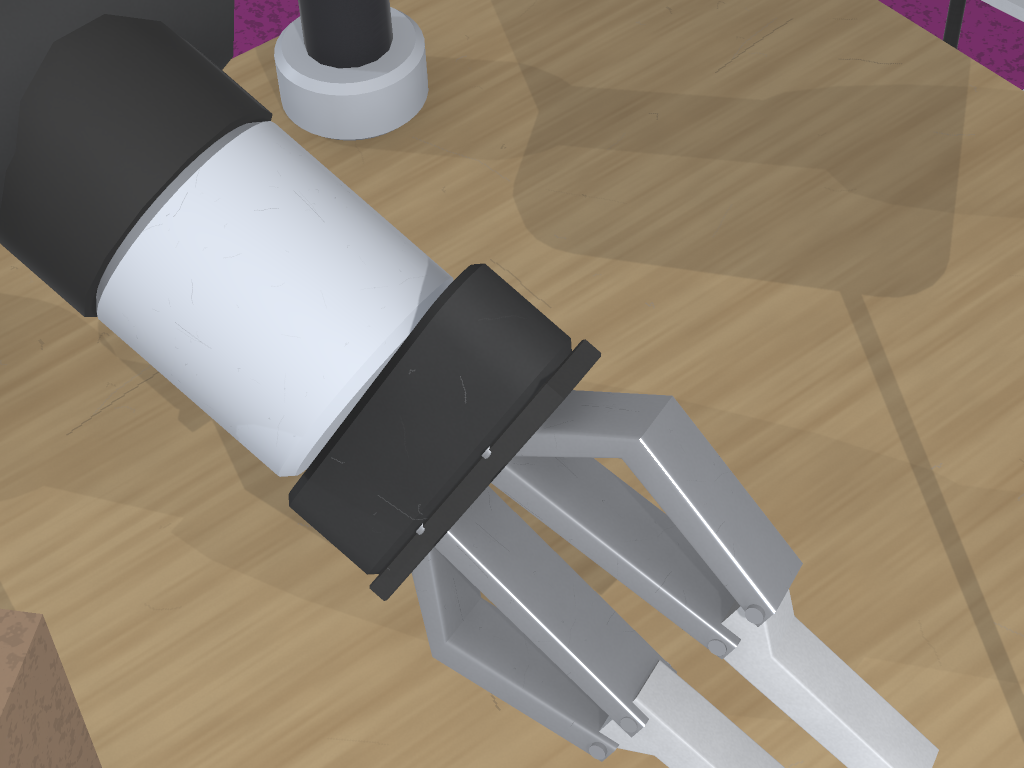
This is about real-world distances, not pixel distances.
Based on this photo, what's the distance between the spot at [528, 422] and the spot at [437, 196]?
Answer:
440 mm.
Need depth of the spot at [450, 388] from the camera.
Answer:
427 mm.
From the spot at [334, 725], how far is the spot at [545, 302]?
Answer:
228 mm.
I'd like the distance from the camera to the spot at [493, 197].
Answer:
849 mm.
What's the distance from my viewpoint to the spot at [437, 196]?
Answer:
851 mm.
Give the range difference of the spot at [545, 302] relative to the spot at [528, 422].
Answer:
379 mm.
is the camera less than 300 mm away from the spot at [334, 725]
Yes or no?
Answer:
No.
